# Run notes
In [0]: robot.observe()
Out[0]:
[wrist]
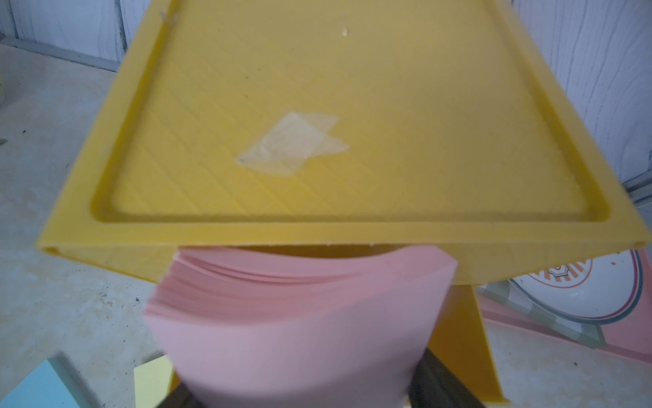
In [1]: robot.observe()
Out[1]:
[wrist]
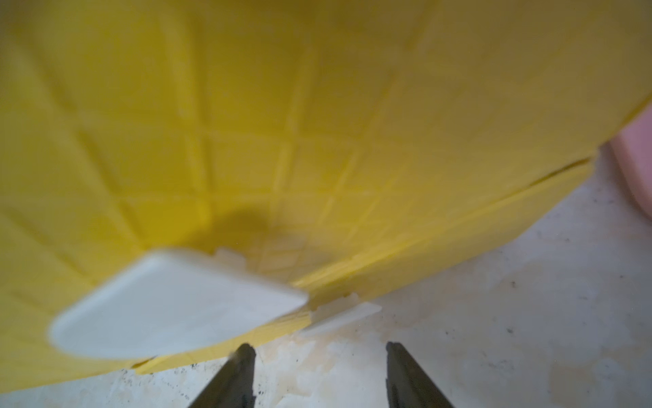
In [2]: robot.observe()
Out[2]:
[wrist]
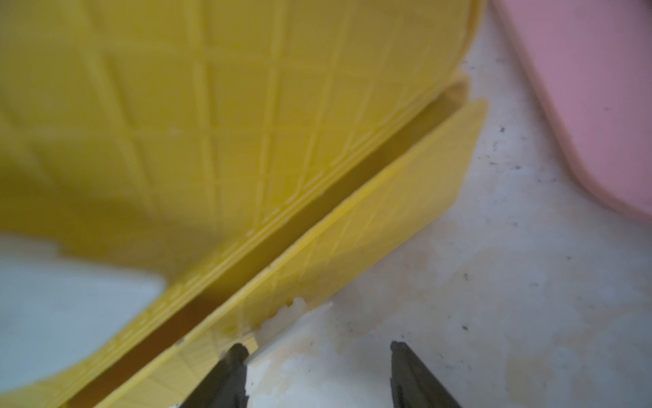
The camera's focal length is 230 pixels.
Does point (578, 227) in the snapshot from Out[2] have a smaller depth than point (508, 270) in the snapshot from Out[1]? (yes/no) Yes.
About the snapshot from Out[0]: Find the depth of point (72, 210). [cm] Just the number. 7
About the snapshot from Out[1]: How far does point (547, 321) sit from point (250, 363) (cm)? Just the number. 13
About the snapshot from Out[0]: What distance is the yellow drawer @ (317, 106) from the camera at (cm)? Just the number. 9
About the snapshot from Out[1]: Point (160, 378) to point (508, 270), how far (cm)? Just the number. 26
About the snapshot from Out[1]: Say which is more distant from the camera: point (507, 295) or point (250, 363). point (507, 295)
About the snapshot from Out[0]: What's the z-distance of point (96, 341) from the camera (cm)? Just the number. 24
